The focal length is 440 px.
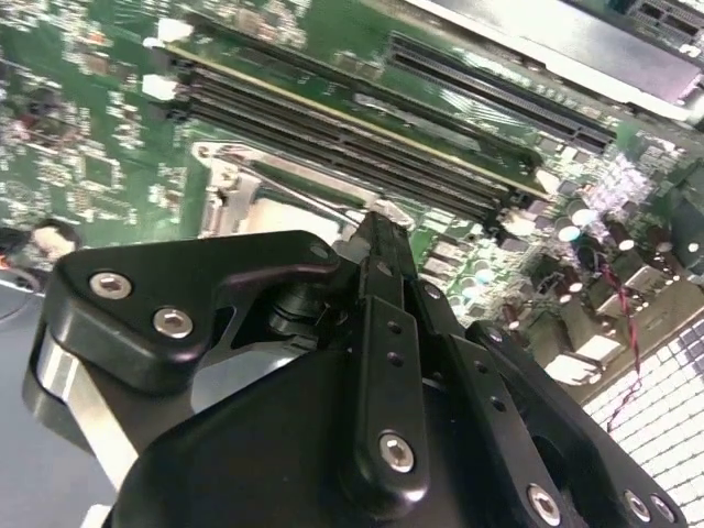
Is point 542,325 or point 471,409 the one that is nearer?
point 471,409

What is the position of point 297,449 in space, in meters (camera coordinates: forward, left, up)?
(0.065, 0.008, -0.028)

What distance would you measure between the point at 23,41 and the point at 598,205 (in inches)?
9.64

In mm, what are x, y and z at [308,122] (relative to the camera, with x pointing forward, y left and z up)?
(174, 17, 56)

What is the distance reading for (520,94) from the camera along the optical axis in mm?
156

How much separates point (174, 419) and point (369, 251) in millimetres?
79

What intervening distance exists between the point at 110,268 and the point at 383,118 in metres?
0.108

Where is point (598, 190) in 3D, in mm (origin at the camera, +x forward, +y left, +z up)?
(186, -107, 30)

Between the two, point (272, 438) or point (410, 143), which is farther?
point (410, 143)

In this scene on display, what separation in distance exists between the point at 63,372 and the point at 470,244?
0.176 meters

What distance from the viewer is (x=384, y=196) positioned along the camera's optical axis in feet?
0.643

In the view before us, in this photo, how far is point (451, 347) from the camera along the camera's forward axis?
97 millimetres

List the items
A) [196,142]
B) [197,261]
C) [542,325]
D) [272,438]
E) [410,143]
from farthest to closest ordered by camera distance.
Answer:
[542,325]
[196,142]
[410,143]
[197,261]
[272,438]

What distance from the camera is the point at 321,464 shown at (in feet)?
0.211

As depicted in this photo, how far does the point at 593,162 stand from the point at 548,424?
4.96 inches

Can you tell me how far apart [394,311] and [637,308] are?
0.166 meters

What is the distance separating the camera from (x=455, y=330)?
0.370 feet

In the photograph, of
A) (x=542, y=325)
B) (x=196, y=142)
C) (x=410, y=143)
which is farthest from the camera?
(x=542, y=325)

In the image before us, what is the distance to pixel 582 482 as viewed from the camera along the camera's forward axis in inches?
3.30

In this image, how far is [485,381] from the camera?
3.47 inches

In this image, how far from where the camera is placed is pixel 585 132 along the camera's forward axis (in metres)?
0.160

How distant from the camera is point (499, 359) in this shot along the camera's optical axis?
4.30 inches

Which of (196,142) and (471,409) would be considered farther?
(196,142)
